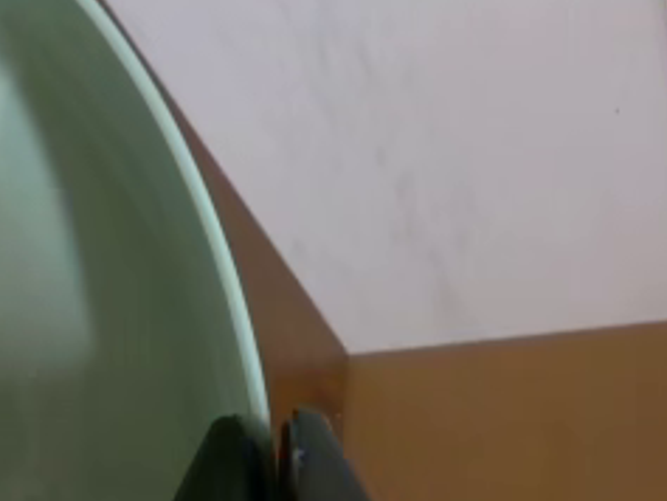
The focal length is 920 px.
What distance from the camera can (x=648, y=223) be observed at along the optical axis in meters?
0.785

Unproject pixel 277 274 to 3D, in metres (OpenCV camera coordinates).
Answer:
(-0.054, 0.020, 0.845)

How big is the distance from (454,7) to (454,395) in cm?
42.3

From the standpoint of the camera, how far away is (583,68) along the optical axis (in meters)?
0.656

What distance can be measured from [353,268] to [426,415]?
165 millimetres

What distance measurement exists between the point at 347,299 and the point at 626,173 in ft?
0.954

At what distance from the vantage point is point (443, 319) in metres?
0.913

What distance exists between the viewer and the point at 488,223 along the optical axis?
0.796m

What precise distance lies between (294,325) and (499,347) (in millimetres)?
207

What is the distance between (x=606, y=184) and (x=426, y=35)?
21.2cm

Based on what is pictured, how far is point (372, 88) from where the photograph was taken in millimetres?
679

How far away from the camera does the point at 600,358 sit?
2.908 feet

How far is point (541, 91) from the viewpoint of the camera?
2.212ft

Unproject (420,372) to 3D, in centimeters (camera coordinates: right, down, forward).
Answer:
(8.3, 11.9, 93.8)

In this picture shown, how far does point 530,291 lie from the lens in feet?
2.838

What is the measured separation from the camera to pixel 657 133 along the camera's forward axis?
0.703 m

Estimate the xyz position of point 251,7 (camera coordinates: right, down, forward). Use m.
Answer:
(-0.058, -0.170, 0.624)

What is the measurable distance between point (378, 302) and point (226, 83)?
11.98 inches

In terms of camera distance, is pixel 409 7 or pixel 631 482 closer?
pixel 409 7
